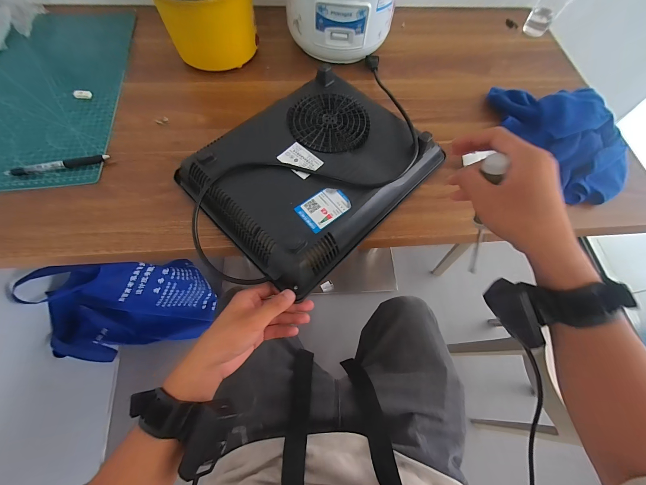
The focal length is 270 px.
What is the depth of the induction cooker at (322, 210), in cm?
40.6
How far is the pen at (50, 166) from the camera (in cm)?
41.6
